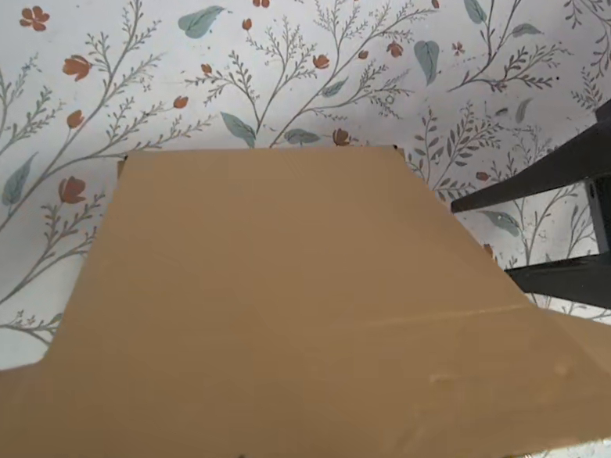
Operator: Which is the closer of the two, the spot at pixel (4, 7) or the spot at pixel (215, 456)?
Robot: The spot at pixel (215, 456).
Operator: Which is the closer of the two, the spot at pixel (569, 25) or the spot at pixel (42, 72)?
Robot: The spot at pixel (42, 72).
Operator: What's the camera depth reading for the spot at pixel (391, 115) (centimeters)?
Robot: 34.6 cm.
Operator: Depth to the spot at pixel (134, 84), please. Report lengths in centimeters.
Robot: 33.0 cm.
